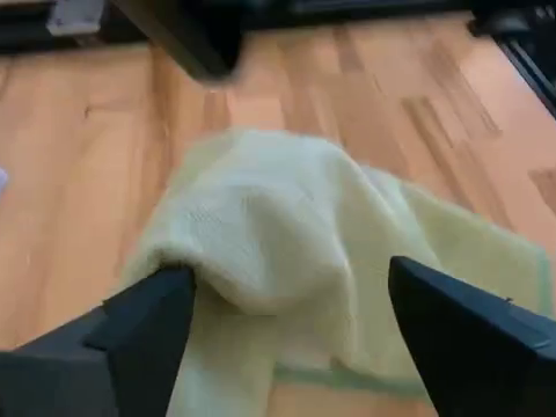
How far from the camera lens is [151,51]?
0.384 m

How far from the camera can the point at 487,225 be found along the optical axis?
25.7 centimetres

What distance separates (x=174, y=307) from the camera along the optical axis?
0.278 ft

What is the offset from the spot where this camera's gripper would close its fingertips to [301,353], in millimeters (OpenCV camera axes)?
(8, 62, 102)

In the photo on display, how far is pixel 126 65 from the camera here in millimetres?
372

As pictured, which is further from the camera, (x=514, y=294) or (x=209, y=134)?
(x=209, y=134)

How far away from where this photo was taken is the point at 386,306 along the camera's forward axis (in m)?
0.220

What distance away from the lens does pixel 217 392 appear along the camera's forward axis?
0.194 meters

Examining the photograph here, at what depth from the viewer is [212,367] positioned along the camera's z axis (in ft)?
0.652

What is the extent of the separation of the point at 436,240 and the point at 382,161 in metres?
0.077

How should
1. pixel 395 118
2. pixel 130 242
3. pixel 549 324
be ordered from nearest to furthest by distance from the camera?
pixel 549 324 → pixel 130 242 → pixel 395 118

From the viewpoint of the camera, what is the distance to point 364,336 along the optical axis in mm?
213

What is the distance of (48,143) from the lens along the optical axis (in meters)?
0.315

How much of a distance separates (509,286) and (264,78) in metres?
0.260

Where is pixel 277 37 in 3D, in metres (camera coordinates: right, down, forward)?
(-0.001, -0.177, 0.389)

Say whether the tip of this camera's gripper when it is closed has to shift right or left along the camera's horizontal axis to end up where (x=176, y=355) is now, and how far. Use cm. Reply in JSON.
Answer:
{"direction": "left", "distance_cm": 2.9}

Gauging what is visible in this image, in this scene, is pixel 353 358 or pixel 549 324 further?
pixel 353 358

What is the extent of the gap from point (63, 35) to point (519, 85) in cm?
44.4

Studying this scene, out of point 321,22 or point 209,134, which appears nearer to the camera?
point 209,134

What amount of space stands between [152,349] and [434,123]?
307mm

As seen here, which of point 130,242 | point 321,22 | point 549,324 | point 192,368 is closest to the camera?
point 549,324

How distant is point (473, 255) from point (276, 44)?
0.272 metres

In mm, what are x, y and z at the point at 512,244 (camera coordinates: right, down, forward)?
(153, 24, 249)

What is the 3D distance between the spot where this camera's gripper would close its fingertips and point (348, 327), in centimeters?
10.8

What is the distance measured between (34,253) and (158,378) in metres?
0.232

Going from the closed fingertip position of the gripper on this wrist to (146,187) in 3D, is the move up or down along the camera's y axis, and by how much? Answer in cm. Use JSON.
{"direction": "up", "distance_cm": 3.7}

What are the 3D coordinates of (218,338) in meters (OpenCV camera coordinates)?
(-0.033, 0.072, 0.205)
